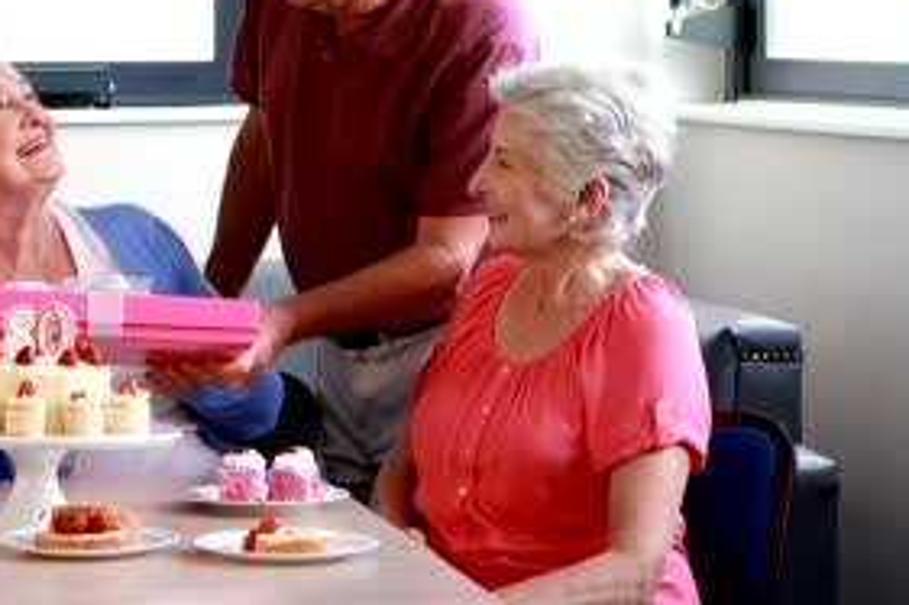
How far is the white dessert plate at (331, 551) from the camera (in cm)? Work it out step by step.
Opposite edges: (192, 544), (377, 549)
True size ≈ 19.7 cm
Apparent size = √((377 - 192)² + (549 - 544)²) = 185 px
Focal length ≈ 2700 px
Depth = focal length · true size / apparent size = 2700 · 19.7 / 185 = 287.5 cm
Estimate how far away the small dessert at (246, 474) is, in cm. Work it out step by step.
Opposite edges: (243, 446), (243, 502)
True size ≈ 6.5 cm
Apparent size = 502 - 446 = 56 px
Depth = focal length · true size / apparent size = 2700 · 6.5 / 56 = 313.4 cm
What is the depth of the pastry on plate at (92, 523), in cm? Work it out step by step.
Opposite edges: (37, 533), (136, 532)
True size ≈ 10.6 cm
Apparent size = √((136 - 37)² + (533 - 532)²) = 99 px
Depth = focal length · true size / apparent size = 2700 · 10.6 / 99 = 289.1 cm
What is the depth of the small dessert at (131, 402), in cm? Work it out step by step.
Opposite edges: (129, 376), (129, 434)
True size ≈ 6.5 cm
Apparent size = 434 - 376 = 58 px
Depth = focal length · true size / apparent size = 2700 · 6.5 / 58 = 302.6 cm
